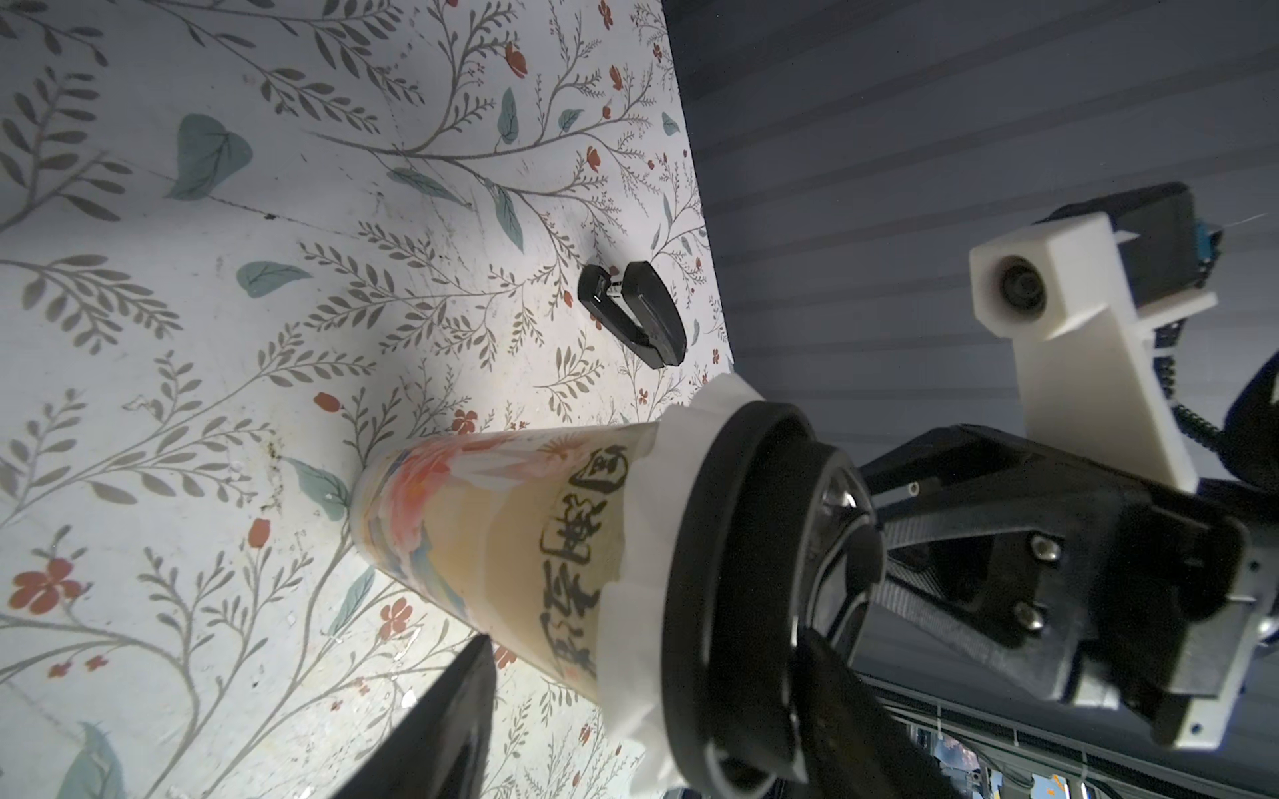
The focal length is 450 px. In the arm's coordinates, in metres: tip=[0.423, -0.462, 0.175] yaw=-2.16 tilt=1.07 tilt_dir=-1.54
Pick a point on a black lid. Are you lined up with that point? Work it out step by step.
Black lid: pixel (733, 587)
Spot straight below the gripper: (577, 633)
Gap right in the picture ≈ -0.003 m
Gap up in the picture ≈ 0.017 m
Picture right, in the arm's axes = (cos(yaw), sin(yaw)) = (cos(-2.16), sin(-2.16)) = (-0.556, -0.831)
Picture up, in the arm's axes = (-sin(yaw), cos(yaw)) = (0.831, -0.556)
Move = gap right × picture right + gap up × picture up = -0.003 × (-0.556, -0.831) + 0.017 × (0.831, -0.556) = (0.016, -0.007) m
Goal = tip + move = (0.423, -0.462) + (0.016, -0.007) = (0.439, -0.469) m
Length of the move = √(0.016² + (-0.007)²) = 0.017 m
Lined up (within 0.02 m)? 0.017 < 0.02, so yes
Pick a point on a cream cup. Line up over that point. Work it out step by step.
Cream cup: pixel (485, 525)
Spot straight below the gripper: (577, 633)
Gap right in the picture ≈ -0.001 m
Gap up in the picture ≈ 0.020 m
Picture right, in the arm's axes = (cos(yaw), sin(yaw)) = (cos(-2.16), sin(-2.16)) = (-0.556, -0.831)
Picture up, in the arm's axes = (-sin(yaw), cos(yaw)) = (0.831, -0.556)
Move = gap right × picture right + gap up × picture up = -0.001 × (-0.556, -0.831) + 0.020 × (0.831, -0.556) = (0.017, -0.010) m
Goal = tip + move = (0.423, -0.462) + (0.017, -0.010) = (0.440, -0.472) m
Length of the move = √(0.017² + (-0.010)²) = 0.01972 m
Lined up before moving (within 0.02 m)? 0.01972 < 0.02, so yes
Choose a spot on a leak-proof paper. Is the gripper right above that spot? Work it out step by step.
Leak-proof paper: pixel (627, 658)
Spot straight below the gripper: (577, 633)
Gap right in the picture ≈ -0.010 m, ignoring height (the point only appears right of the landing spot because of the viewpoint)
Gap up in the picture ≈ 0.004 m
Picture right, in the arm's axes = (cos(yaw), sin(yaw)) = (cos(-2.16), sin(-2.16)) = (-0.556, -0.831)
Picture up, in the arm's axes = (-sin(yaw), cos(yaw)) = (0.831, -0.556)
Move = gap right × picture right + gap up × picture up = -0.010 × (-0.556, -0.831) + 0.004 × (0.831, -0.556) = (0.009, 0.006) m
Goal = tip + move = (0.423, -0.462) + (0.009, 0.006) = (0.432, -0.456) m
Length of the move = √(0.009² + 0.006²) = 0.011 m
Lined up (within 0.02 m)? 0.011 < 0.02, so yes
